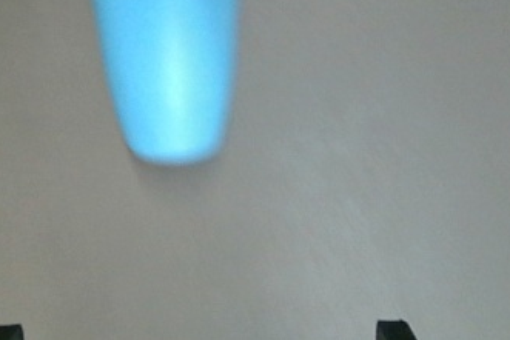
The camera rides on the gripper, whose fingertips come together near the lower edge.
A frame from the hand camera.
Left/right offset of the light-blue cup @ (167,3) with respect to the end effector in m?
left 0.024

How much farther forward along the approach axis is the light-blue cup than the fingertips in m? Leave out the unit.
0.137

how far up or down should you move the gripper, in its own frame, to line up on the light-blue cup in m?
up 0.098

